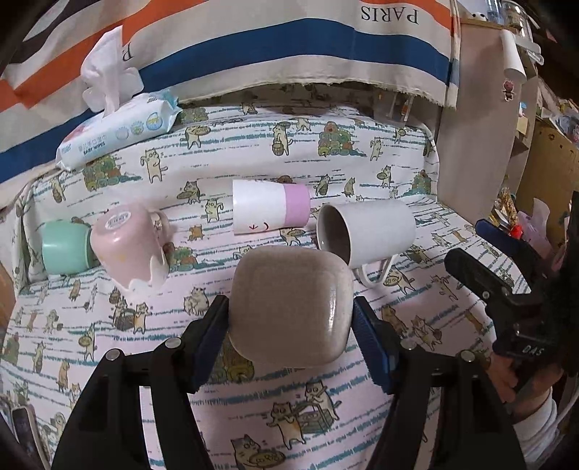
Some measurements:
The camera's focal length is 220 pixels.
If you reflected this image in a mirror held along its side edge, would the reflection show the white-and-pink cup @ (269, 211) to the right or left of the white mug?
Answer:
right
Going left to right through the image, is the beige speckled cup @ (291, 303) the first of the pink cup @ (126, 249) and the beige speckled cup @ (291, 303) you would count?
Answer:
no
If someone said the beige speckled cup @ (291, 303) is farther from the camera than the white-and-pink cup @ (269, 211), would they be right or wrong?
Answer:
wrong
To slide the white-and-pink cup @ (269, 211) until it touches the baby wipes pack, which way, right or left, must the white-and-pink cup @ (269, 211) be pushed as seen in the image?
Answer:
left
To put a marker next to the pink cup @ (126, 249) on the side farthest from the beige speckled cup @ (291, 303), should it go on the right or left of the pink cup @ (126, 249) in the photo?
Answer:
left
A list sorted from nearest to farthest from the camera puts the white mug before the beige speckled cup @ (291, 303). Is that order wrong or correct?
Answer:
wrong
